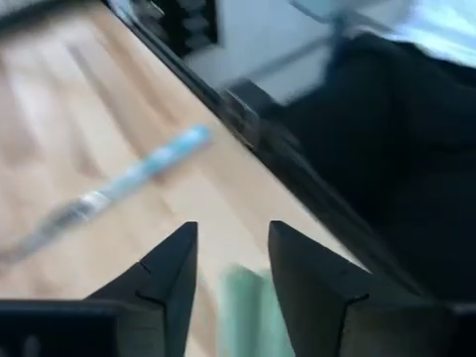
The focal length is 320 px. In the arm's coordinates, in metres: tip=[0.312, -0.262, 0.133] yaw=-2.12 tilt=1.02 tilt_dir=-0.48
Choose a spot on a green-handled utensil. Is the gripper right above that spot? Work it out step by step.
Green-handled utensil: pixel (246, 307)
Going straight down, the gripper lands at: (245, 334)
Error right in the picture ≈ 0.001 m
Error up in the picture ≈ 0.017 m
Picture right, in the arm's axes = (cos(yaw), sin(yaw)) = (cos(-2.12), sin(-2.12)) = (-0.522, -0.853)
Picture up, in the arm's axes = (-sin(yaw), cos(yaw)) = (0.853, -0.522)
Move = error right × picture right + error up × picture up = 0.001 × (-0.522, -0.853) + 0.017 × (0.853, -0.522) = (0.014, -0.010) m
Target = tip + move = (0.312, -0.262) + (0.014, -0.010) = (0.326, -0.272) m
Length of the move = √(0.014² + (-0.010)²) = 0.017 m
Lined up (within 0.02 m)? 0.017 < 0.02, so yes
